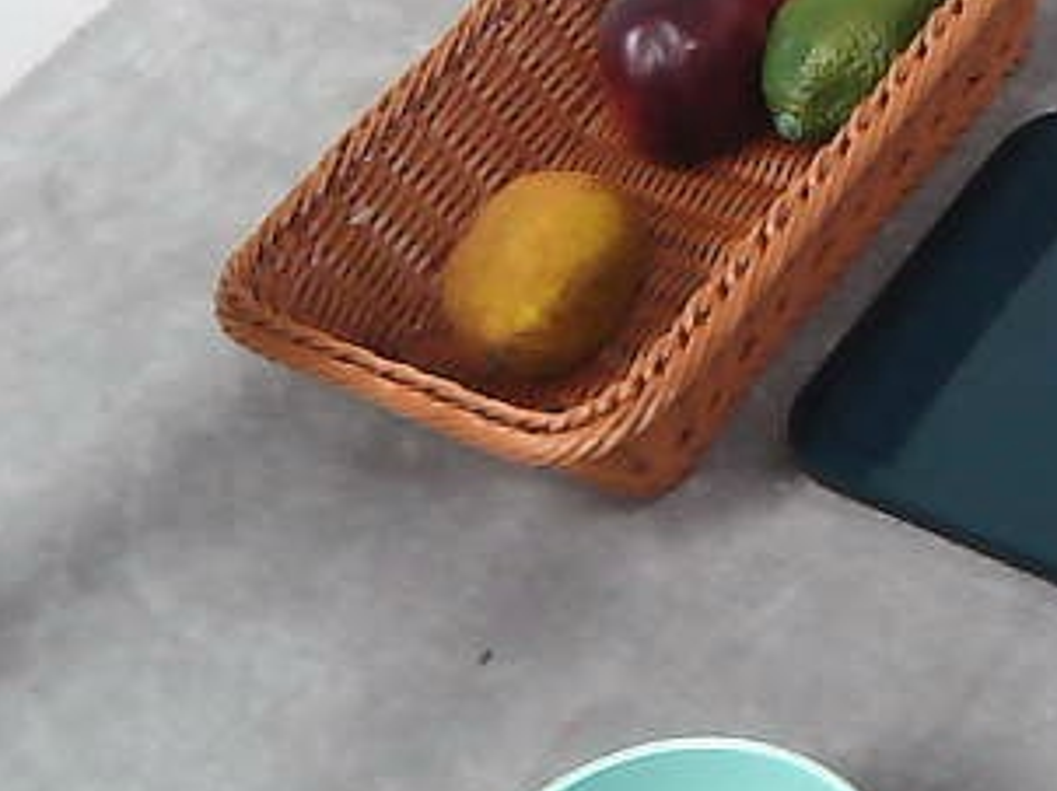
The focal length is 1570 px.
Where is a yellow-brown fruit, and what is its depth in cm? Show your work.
Pixel: (544, 274)
Opposite edges: (484, 367), (606, 183)
Apparent size = sqrt((606 - 484)^2 + (367 - 183)^2) = 221 px
Actual size: about 7.0 cm
Distance from the camera = focal length * actual size / apparent size = 1570 * 7.0 / 221 = 49.7 cm
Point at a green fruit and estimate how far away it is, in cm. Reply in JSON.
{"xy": [855, 29], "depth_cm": 49.9}
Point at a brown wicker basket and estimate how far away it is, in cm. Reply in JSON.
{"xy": [957, 33], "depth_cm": 47.6}
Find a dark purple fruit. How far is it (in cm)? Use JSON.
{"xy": [677, 50], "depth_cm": 51.6}
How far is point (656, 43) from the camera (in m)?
0.517
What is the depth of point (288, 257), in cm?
52.8
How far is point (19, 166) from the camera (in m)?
0.733
